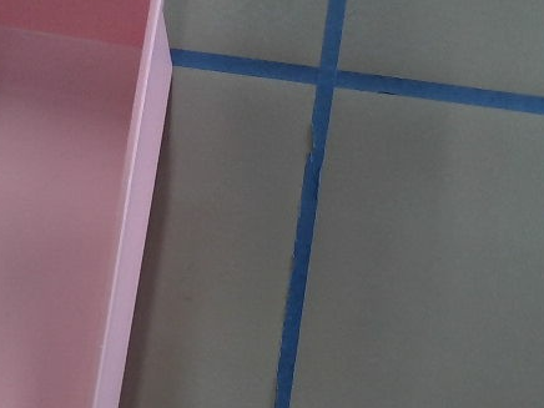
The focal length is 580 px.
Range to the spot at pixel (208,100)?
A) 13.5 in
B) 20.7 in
A
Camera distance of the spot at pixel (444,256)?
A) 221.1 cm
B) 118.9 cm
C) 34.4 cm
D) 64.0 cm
C
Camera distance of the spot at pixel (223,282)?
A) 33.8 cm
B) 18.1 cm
A
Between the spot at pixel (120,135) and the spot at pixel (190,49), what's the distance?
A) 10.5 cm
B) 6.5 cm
B
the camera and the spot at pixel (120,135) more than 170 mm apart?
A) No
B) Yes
B
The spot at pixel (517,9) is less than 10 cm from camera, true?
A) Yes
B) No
B
